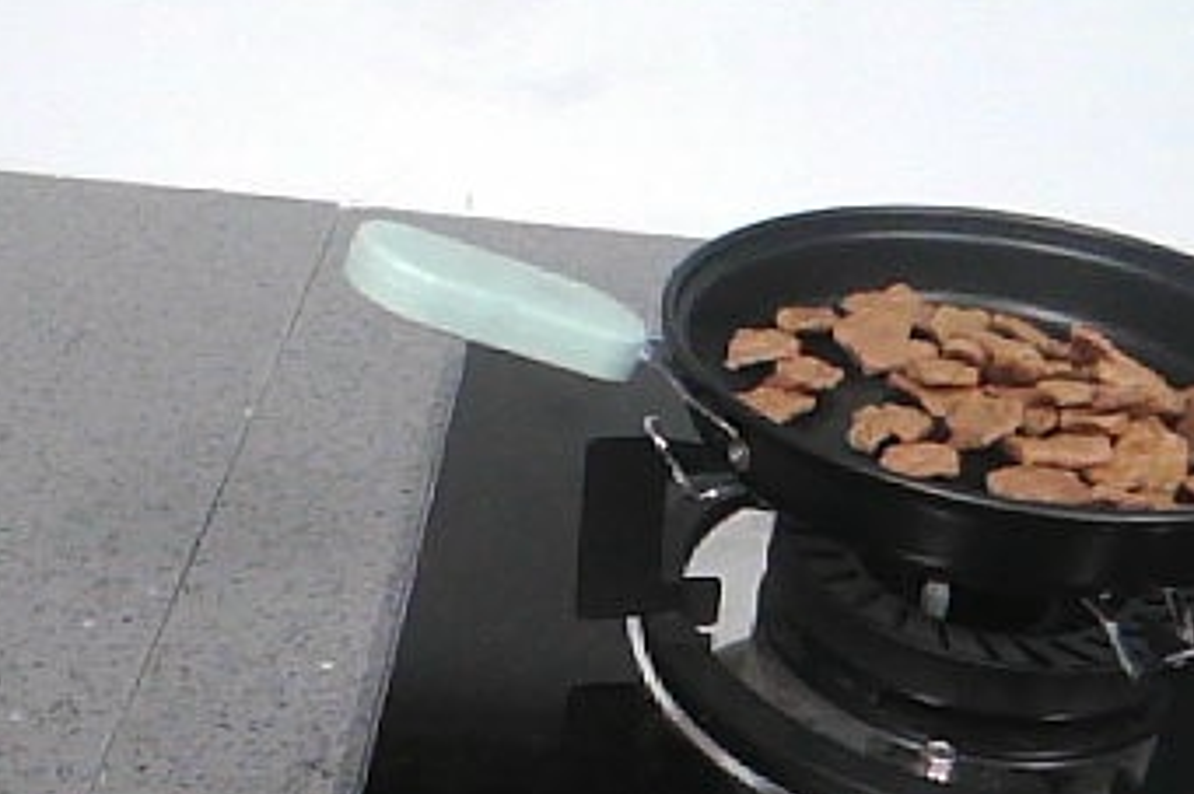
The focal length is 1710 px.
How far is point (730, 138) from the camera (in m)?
0.646
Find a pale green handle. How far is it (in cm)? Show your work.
Pixel: (460, 288)
Endpoints: (348, 252), (641, 349)
Span in pixels = sqrt((641 - 348)^2 + (349 - 252)^2) = 309 px
Actual span ≈ 6.2 cm
Distance = focal length * actual span / span in pixels = 1710 * 6.2 / 309 = 34.3 cm
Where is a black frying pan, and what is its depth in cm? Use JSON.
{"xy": [1192, 316], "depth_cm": 44.7}
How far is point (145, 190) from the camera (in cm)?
66.0
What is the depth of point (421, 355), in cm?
56.9
